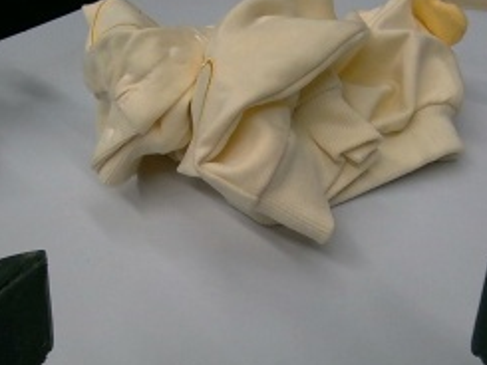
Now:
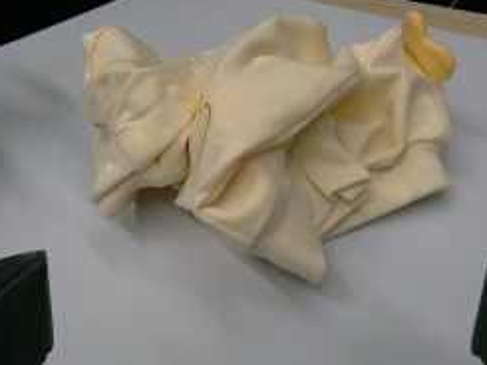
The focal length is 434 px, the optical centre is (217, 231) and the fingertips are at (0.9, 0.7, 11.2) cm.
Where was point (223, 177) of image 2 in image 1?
[225, 129]
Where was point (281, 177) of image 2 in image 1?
[286, 134]
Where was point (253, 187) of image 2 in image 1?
[257, 141]
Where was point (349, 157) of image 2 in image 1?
[357, 117]
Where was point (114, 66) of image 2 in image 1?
[115, 29]
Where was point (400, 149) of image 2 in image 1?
[410, 112]
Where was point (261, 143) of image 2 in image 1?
[265, 95]
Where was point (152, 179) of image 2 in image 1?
[153, 144]
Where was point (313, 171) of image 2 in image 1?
[319, 133]
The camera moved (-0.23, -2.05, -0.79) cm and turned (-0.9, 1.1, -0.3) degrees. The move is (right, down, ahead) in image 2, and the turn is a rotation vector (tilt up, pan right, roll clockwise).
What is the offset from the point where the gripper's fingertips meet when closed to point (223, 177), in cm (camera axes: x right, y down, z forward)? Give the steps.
Same point in image 1: (225, 129)
Lens distortion: small
Without the rotation = (225, 129) rotated by (0.9, -1.1, 0.3) degrees = (217, 122)
Parallax in y = 122 - 177 = -55 px
Pixels from centre = 122 - 231 = -109 px
Depth = (focal length * move down - pixels from centre * move ahead) / parallax = (434 * (-2.05) - (-109) * (-0.79)) / (-55) = (-889.7 - 86.11) / (-55) = -975.81 / (-55) = 17.7 cm
Right of the camera = (x - centre x) * depth / focal length = (223 - 217) * 17.7 / 434 = 0.2 cm
Down from the camera = (y - centre y) * depth / focal length = (177 - 231) * 17.7 / 434 = -2.2 cm
From the fingertips = (right, down, depth) - fingertips = (0.2, -2.2, 17.7) - (0.9, 0.7, 11.2) = (-0.7, -2.9, 6.5) cm
Between the fingers? no
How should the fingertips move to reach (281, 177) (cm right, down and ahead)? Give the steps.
Same point in image 1: (286, 134)
Lens distortion: small
Without the rotation = (286, 134) rotated by (0.9, -1.1, 0.3) degrees = (278, 127)
Parallax in y = 127 - 177 = -50 px
Pixels from centre = 127 - 231 = -104 px
Depth = (focal length * move down - pixels from centre * move ahead) / parallax = (434 * (-2.05) - (-104) * (-0.79)) / (-50) = (-889.7 - 82.16) / (-50) = -971.86 / (-50) = 19.4 cm
Right of the camera = (x - centre x) * depth / focal length = (281 - 217) * 19.4 / 434 = 2.9 cm
Down from the camera = (y - centre y) * depth / focal length = (177 - 231) * 19.4 / 434 = -2.4 cm
From the fingertips = (right, down, depth) - fingertips = (2.9, -2.4, 19.4) - (0.9, 0.7, 11.2) = (2.0, -3.1, 8.2) cm
Between the fingers? no
